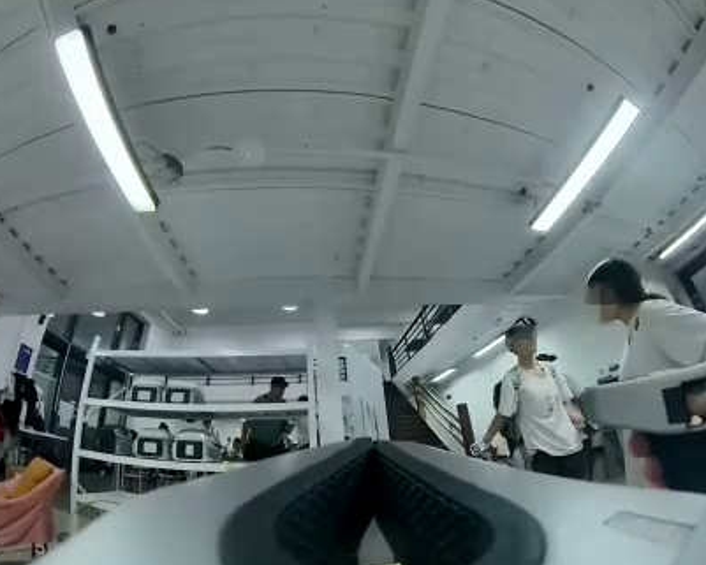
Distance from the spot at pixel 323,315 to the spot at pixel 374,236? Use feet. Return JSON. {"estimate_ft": 3.5}
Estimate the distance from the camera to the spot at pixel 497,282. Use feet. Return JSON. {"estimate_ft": 11.3}
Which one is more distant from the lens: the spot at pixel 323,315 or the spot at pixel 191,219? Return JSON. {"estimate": "spot at pixel 323,315"}
